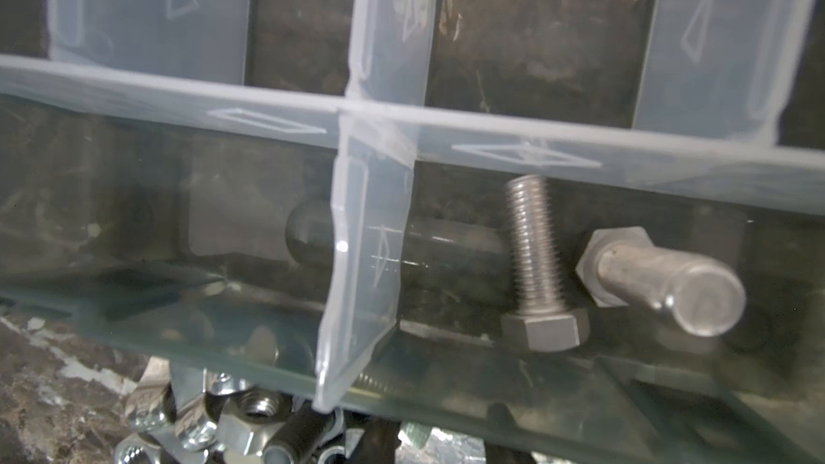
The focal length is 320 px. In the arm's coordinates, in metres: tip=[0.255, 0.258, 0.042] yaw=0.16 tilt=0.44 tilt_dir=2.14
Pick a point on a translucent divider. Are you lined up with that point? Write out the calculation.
Translucent divider: pixel (731, 19)
Going straight down, the gripper lands at: (451, 380)
Gap right in the image ~ 0.063 m
Gap up in the image ~ 0.095 m
Image right, in the arm's axes = (cos(yaw), sin(yaw)) = (cos(0.16), sin(0.16)) = (0.987, 0.159)
Image up, in the arm's axes = (-sin(yaw), cos(yaw)) = (-0.159, 0.987)
Move = gap right * image right + gap up * image up = 0.063 * (0.987, 0.159) + 0.095 * (-0.159, 0.987) = (0.047, 0.104) m
New position = tip + move = (0.255, 0.258) + (0.047, 0.104) = (0.302, 0.362) m
Length of the move = sqrt(0.047**2 + 0.104**2) = 0.114 m
Lined up (within 0.02 m)? 0.114 >= 0.02, so no
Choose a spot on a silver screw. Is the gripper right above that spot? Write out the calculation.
Silver screw: pixel (535, 259)
Going straight down, the gripper lands at: (451, 380)
Gap right in the image ~ 0.029 m
Gap up in the image ~ 0.046 m
Image right, in the arm's axes = (cos(yaw), sin(yaw)) = (cos(0.16), sin(0.16)) = (0.987, 0.159)
Image up, in the arm's axes = (-sin(yaw), cos(yaw)) = (-0.159, 0.987)
Move = gap right * image right + gap up * image up = 0.029 * (0.987, 0.159) + 0.046 * (-0.159, 0.987) = (0.021, 0.050) m
New position = tip + move = (0.255, 0.258) + (0.021, 0.050) = (0.276, 0.308) m
Length of the move = sqrt(0.021**2 + 0.050**2) = 0.054 m
Lined up (within 0.02 m)? 0.054 >= 0.02, so no
